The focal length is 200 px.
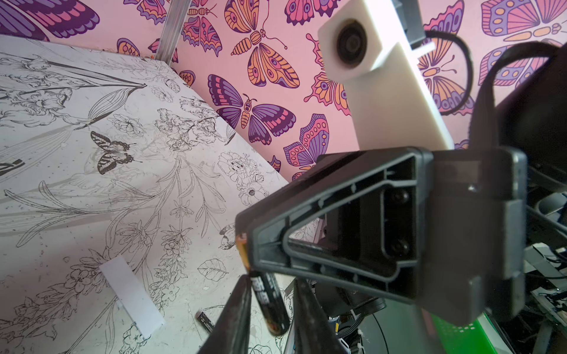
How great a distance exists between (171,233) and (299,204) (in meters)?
0.30

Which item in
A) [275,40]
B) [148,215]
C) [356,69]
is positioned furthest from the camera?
[275,40]

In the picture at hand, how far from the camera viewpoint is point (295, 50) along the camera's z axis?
1.785ft

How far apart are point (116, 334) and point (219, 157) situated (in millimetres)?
364

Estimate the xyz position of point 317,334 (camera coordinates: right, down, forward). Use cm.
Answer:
(1.3, 4.6, 6.1)

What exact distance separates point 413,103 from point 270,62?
0.56 metres

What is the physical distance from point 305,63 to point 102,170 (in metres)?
0.51

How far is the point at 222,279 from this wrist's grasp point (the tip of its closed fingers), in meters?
0.26

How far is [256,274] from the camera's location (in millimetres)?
79

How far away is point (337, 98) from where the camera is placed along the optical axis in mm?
545

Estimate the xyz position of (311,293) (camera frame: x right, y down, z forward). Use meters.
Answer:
(0.015, 0.045, 0.080)

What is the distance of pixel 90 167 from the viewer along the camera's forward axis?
304 millimetres

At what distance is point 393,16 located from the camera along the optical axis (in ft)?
0.30

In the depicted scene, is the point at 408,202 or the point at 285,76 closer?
the point at 408,202

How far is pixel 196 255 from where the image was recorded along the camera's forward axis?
31.3cm

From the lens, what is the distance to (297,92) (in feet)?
1.90

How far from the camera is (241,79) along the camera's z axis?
62.9 centimetres

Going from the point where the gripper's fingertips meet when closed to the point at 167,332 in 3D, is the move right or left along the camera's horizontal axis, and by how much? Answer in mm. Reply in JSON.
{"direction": "left", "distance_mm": 125}

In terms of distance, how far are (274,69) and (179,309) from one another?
56.7 cm

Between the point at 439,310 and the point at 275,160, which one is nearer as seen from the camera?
the point at 439,310

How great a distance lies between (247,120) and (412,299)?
0.64 metres

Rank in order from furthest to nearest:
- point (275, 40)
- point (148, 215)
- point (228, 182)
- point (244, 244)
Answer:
point (275, 40)
point (228, 182)
point (148, 215)
point (244, 244)

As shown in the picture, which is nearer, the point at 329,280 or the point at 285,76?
the point at 329,280

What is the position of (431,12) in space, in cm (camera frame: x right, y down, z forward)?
(34.4, -32.9, 43.3)

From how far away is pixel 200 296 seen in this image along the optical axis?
280mm

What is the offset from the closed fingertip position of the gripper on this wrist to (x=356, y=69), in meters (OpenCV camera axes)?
(0.045, -0.104, 0.013)

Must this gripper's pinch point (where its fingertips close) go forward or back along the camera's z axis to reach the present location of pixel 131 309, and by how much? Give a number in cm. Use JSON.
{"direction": "forward", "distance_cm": 13.2}
